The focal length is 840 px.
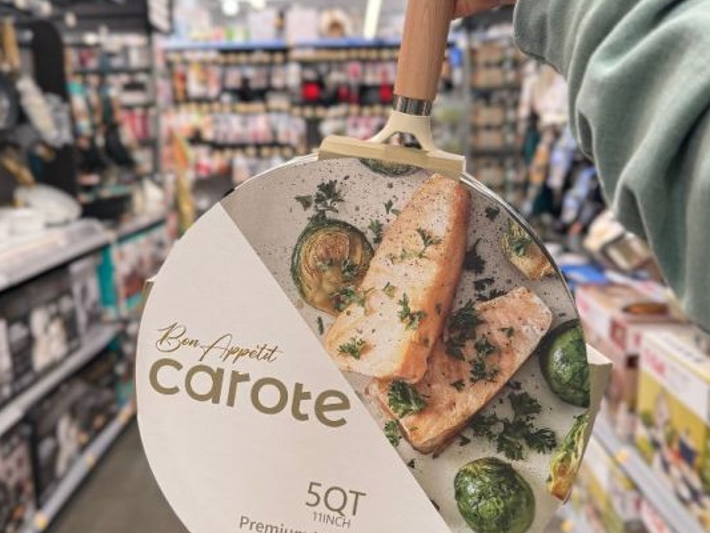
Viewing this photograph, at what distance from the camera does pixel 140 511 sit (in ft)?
11.3

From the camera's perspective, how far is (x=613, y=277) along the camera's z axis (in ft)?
9.76

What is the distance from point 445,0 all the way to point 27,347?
105 inches

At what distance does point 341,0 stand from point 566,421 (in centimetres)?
1802

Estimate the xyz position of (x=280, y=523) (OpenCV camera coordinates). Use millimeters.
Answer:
(-61, 211, 684)

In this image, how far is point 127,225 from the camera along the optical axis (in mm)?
4215

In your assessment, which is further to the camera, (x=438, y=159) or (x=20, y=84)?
(x=20, y=84)

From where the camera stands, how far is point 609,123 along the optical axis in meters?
0.54

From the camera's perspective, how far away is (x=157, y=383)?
685 millimetres

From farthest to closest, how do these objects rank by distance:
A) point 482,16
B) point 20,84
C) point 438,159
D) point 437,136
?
point 437,136 > point 482,16 > point 20,84 > point 438,159

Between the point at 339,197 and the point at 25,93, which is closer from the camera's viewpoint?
the point at 339,197

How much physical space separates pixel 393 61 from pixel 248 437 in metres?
6.10

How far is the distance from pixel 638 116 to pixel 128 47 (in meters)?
5.08

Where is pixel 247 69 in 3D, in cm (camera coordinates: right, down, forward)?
(-88, -160, 689)

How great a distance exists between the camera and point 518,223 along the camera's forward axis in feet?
2.05

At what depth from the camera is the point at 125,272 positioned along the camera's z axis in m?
4.26

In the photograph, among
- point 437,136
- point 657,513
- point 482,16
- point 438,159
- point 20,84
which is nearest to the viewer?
point 438,159

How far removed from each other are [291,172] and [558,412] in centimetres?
28

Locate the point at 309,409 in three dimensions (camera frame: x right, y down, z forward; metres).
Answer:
(-0.04, 0.11, 0.67)

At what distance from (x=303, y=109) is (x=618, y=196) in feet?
20.9

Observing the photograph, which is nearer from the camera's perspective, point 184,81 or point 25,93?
point 25,93

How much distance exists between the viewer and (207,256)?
67 cm

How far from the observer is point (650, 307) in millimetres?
2520
